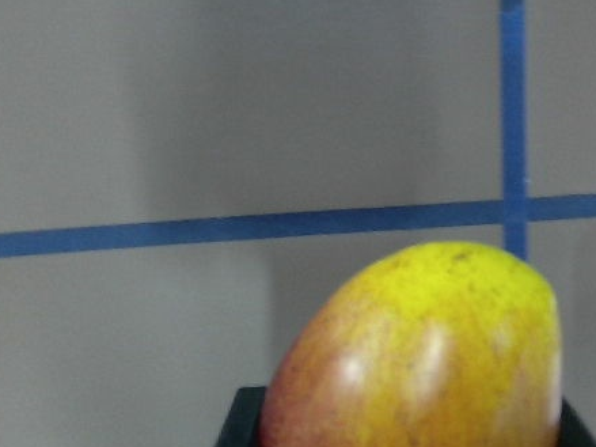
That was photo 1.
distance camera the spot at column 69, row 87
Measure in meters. About 0.261 m from the camera.
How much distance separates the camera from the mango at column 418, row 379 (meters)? 0.118 m.
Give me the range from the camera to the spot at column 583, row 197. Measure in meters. 0.264 m or so.
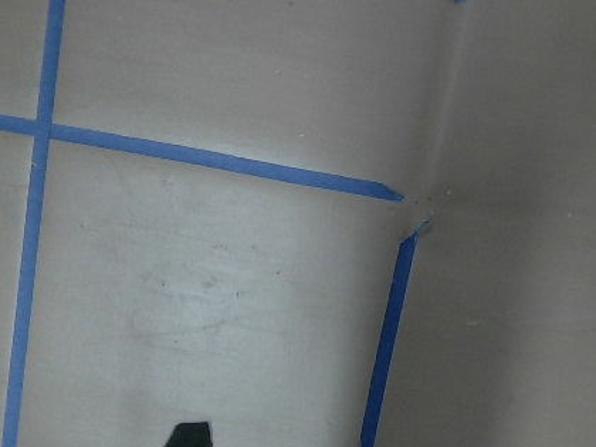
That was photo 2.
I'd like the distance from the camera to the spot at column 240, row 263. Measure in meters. The camera is 0.425 m from the spot at column 240, row 263.
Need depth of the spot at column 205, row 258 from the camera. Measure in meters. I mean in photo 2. Its depth is about 0.427 m.
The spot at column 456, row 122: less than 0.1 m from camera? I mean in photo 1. no
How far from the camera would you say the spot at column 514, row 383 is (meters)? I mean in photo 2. Around 0.419 m.
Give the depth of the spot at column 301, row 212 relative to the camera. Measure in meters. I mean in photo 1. Its depth is about 0.266 m.
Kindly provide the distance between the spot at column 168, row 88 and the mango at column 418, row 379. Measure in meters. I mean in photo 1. Best guess: 0.183 m.
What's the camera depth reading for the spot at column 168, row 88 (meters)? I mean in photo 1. Somewhere near 0.261 m.
